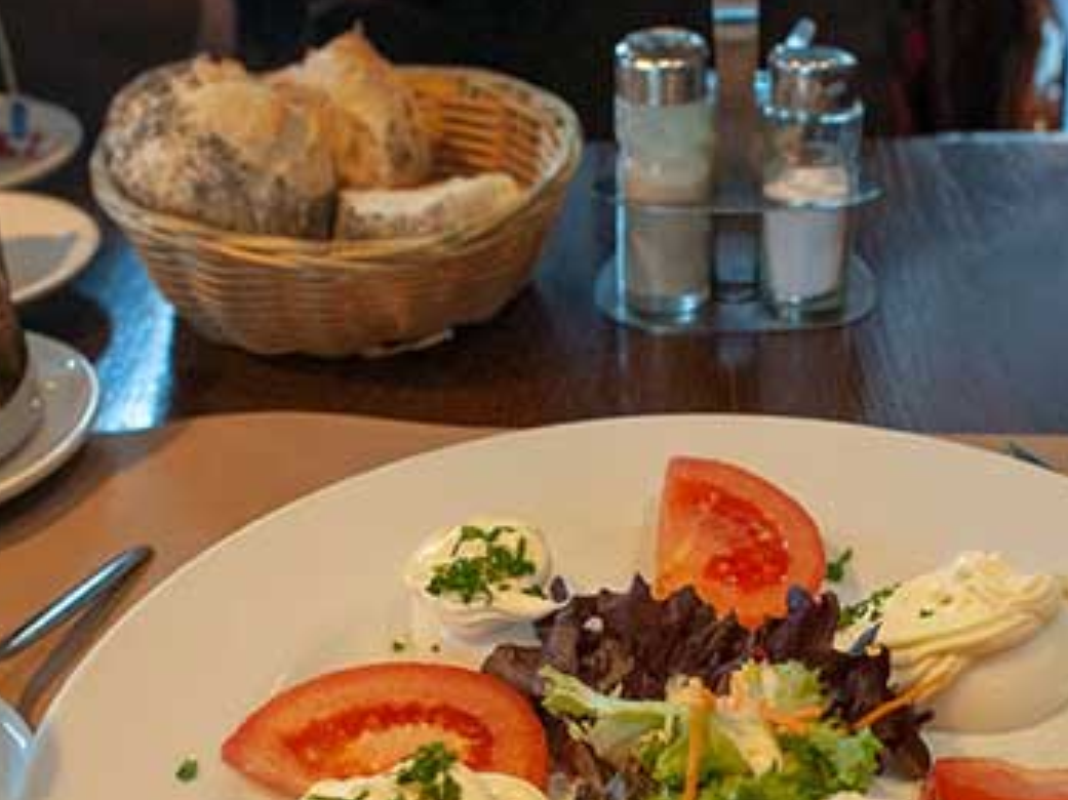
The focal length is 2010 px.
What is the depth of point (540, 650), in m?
0.50
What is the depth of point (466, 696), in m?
0.49
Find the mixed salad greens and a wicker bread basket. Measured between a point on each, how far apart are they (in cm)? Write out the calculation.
Mixed salad greens: pixel (700, 740), depth: about 45.2 cm
Wicker bread basket: pixel (370, 269), depth: about 65.3 cm
Offset across the image: about 17.4 cm
Depth offset = 65.3 - 45.2 = 20.1 cm
Straight-line distance = sqrt(offset across the image^2 + depth offset^2) = sqrt(17.4^2 + 20.1^2) = 26.6 cm
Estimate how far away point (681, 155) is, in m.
0.70
